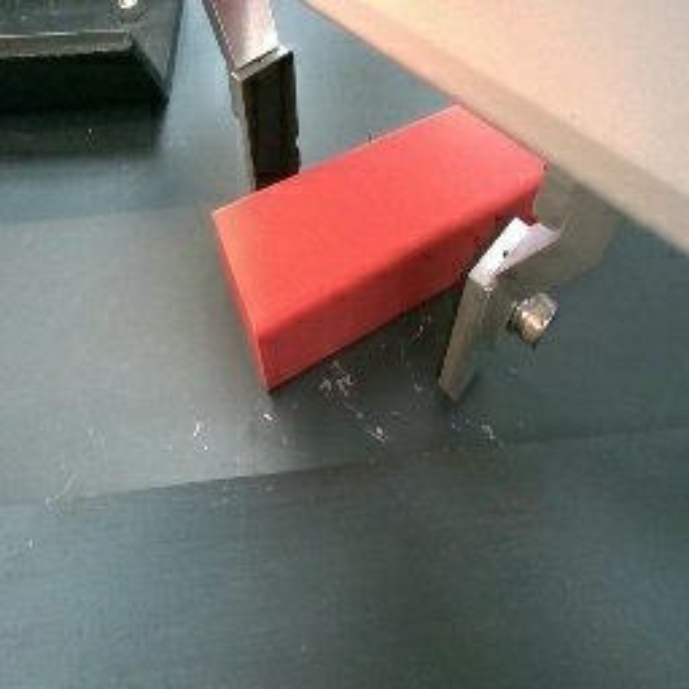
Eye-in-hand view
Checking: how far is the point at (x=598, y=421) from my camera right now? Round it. 0.13 m
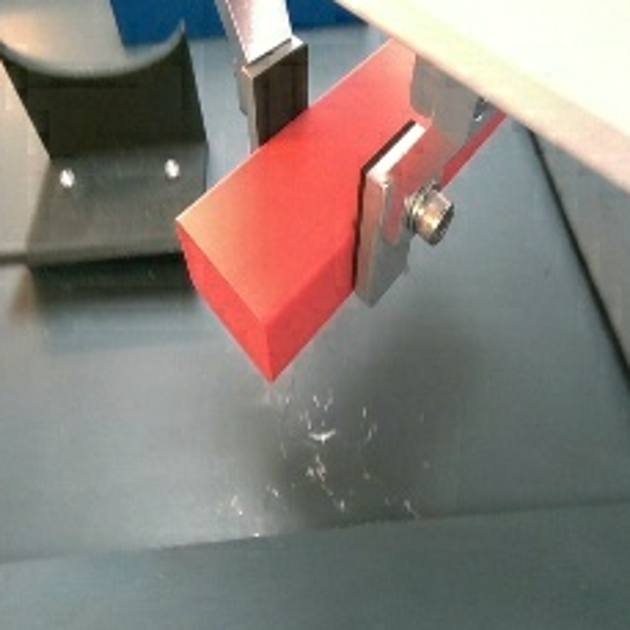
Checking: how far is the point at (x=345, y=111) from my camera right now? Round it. 0.14 m
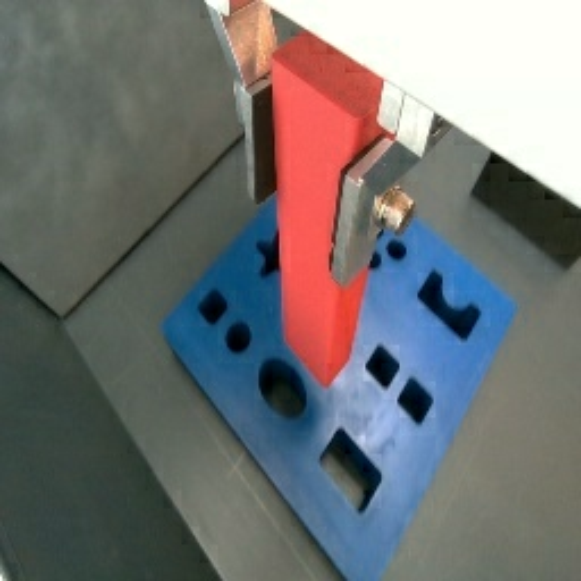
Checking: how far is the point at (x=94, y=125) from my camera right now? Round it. 0.36 m
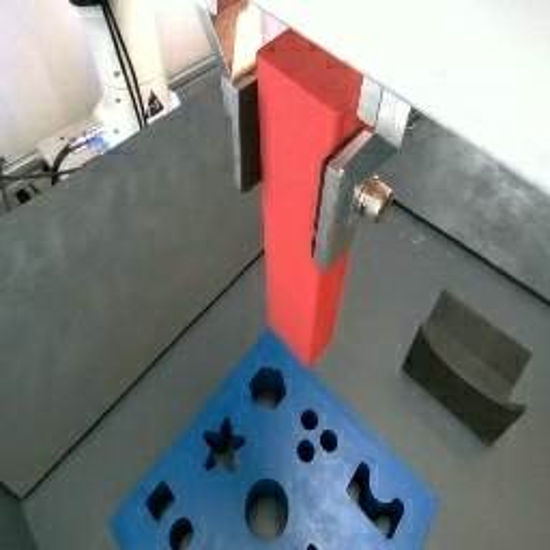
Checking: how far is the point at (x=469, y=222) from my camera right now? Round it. 0.56 m
